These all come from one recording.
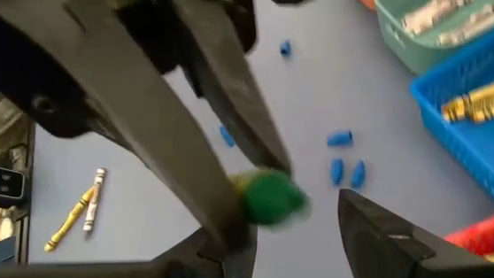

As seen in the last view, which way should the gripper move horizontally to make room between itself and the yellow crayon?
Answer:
right
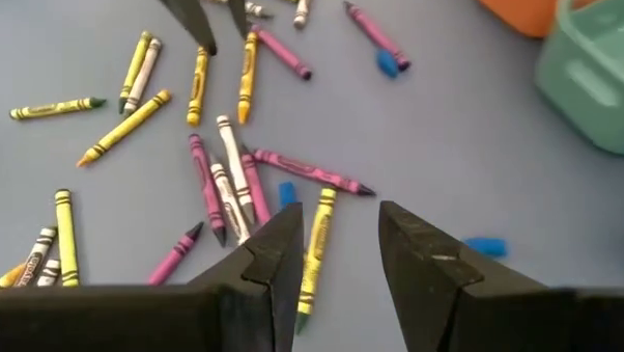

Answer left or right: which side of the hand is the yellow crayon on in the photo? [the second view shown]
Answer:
left
